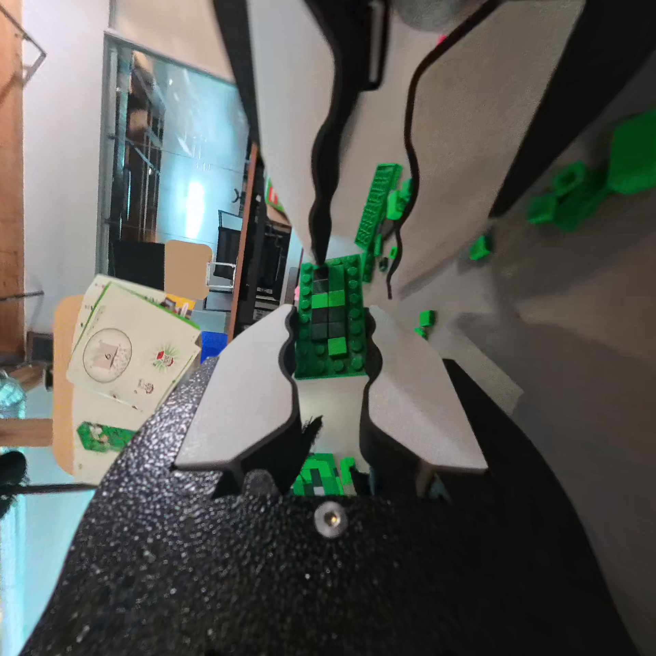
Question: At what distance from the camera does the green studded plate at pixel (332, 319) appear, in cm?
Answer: 12.5 cm

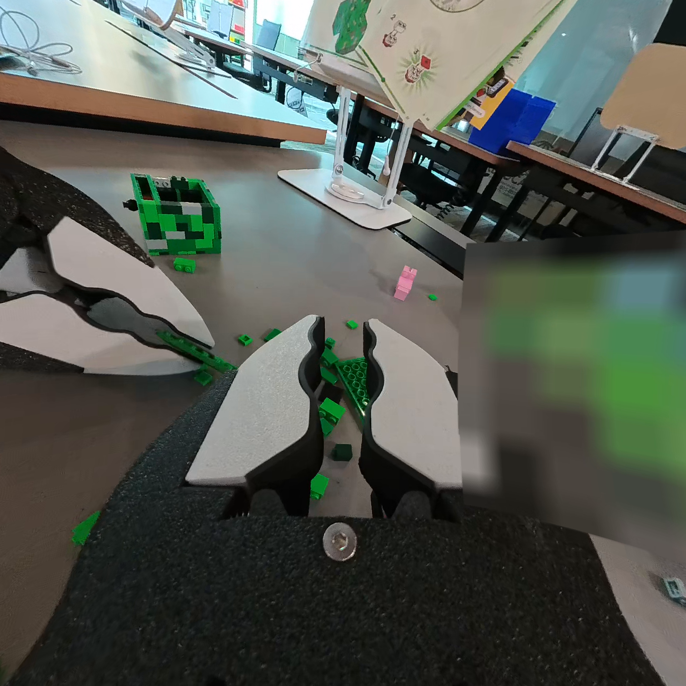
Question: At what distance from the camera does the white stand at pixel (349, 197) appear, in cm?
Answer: 51.3 cm

